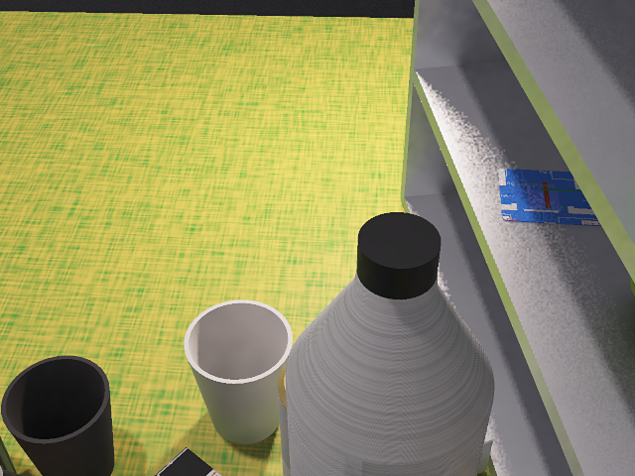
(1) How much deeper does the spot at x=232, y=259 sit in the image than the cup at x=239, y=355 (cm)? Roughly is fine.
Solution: Estimated 13 cm.
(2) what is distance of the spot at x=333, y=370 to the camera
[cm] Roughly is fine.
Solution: 33 cm.
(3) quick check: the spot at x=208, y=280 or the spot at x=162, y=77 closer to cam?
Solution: The closer one is the spot at x=208, y=280.
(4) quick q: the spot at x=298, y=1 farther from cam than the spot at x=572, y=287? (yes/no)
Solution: yes
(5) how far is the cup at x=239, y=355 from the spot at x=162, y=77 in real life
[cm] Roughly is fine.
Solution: approx 45 cm
